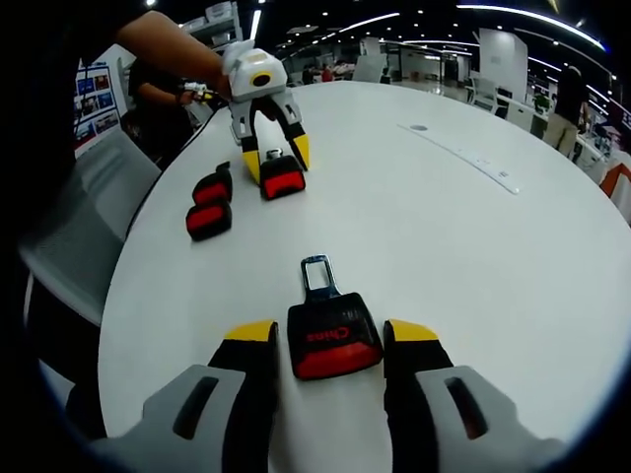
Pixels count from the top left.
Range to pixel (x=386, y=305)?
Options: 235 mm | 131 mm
131 mm
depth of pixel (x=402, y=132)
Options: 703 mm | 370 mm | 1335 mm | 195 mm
370 mm
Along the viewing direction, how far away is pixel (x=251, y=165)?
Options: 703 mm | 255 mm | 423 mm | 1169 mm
255 mm
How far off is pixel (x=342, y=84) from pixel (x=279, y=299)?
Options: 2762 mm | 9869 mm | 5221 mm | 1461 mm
1461 mm
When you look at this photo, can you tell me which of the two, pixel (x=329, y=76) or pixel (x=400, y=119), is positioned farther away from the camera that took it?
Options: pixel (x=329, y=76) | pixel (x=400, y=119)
pixel (x=329, y=76)
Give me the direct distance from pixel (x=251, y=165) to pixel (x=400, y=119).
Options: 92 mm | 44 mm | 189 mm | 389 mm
389 mm
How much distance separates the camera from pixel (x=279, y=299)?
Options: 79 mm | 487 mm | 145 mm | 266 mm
145 mm
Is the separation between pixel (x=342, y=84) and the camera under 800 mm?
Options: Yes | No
No
